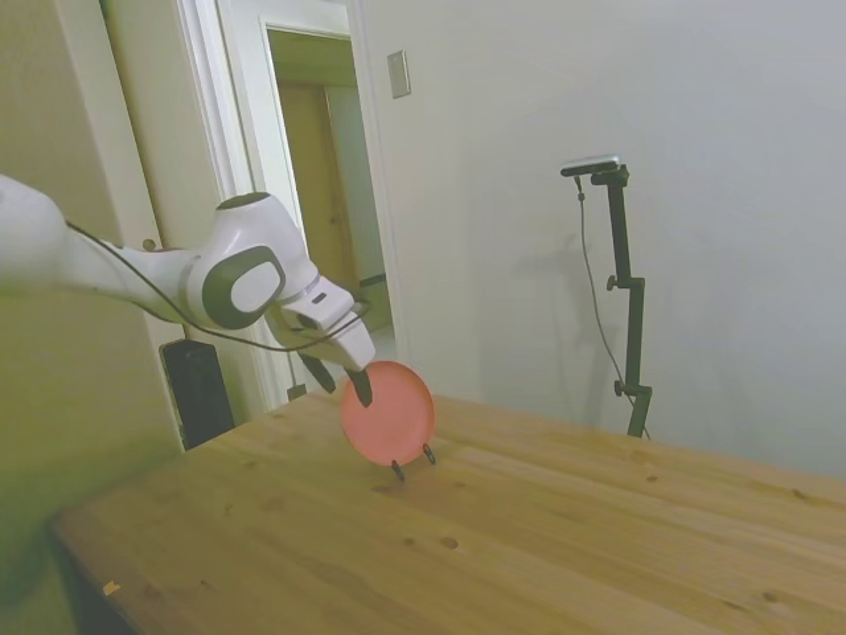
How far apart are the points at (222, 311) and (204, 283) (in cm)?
3.6
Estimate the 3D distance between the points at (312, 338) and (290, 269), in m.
0.120
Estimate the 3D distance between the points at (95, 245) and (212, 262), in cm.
12.3
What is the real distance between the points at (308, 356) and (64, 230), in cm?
40.7
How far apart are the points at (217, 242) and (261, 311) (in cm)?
9.4
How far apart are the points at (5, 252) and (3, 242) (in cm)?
0.7
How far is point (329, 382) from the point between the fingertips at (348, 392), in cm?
4.1
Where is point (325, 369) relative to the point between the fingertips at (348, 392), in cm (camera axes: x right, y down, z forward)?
-3.8, -3.5, 1.0
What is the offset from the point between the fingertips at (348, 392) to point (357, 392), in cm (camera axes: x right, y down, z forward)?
2.1, -0.7, -5.0
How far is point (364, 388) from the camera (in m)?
0.782
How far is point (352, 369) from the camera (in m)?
0.744
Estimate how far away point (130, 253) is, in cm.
60.4
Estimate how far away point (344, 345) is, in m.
0.680
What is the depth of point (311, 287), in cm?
68.6
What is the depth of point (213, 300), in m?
0.573
